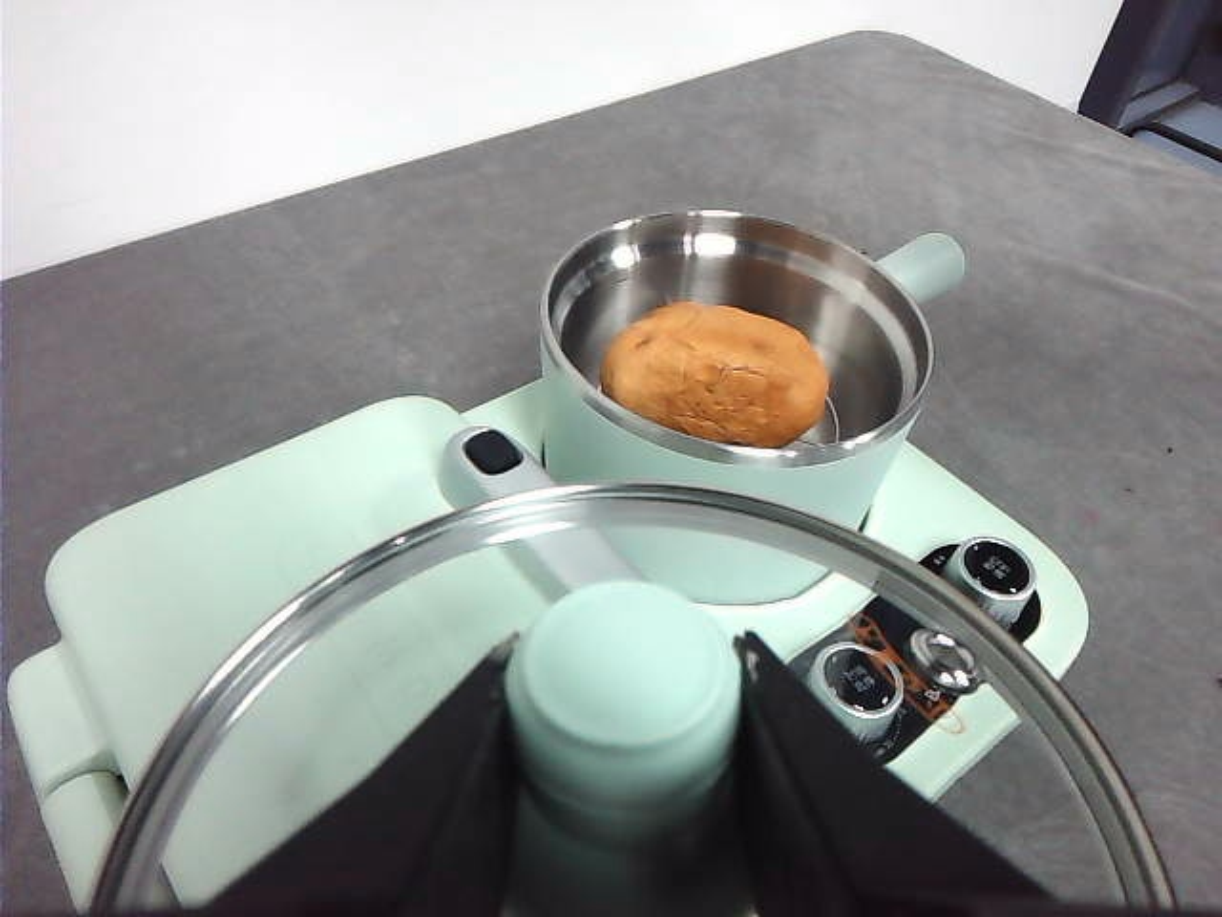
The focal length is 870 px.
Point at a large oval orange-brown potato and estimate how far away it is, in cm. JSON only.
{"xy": [716, 373], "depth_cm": 33.6}
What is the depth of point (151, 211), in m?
0.588
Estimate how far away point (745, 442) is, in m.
0.333
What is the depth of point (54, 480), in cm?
44.2
